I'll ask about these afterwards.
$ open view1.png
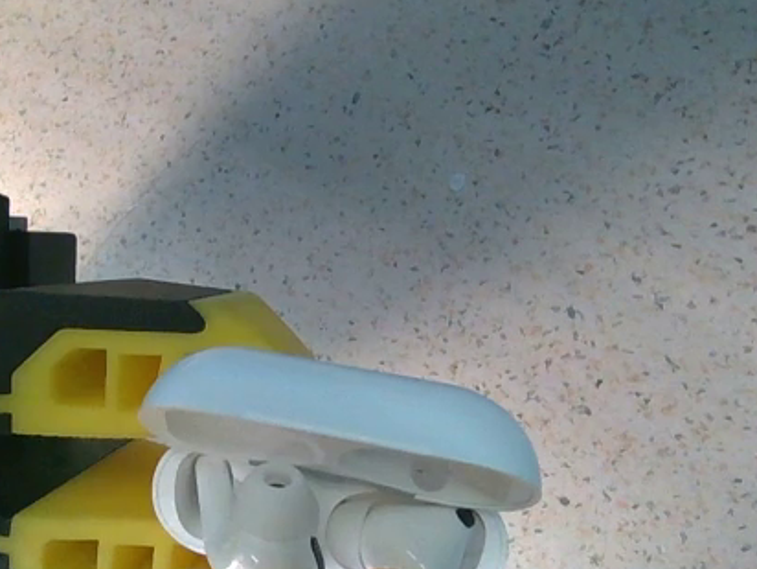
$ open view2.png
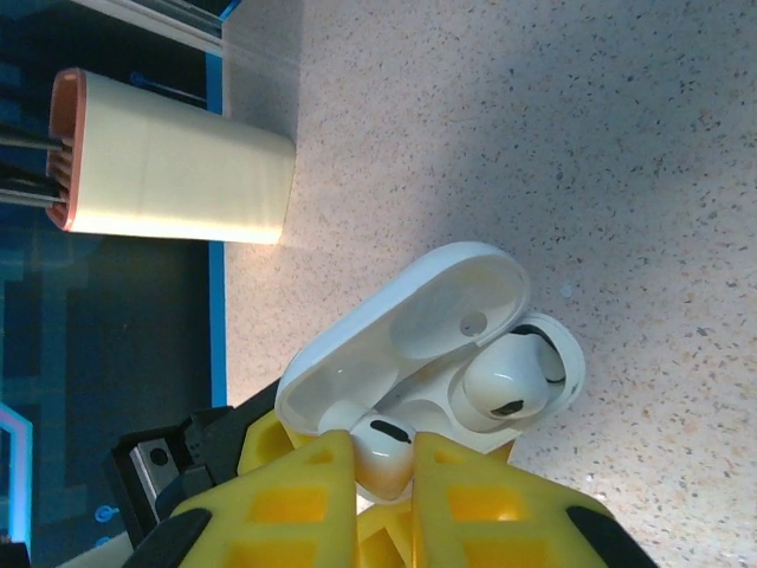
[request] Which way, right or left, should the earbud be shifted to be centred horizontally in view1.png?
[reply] right
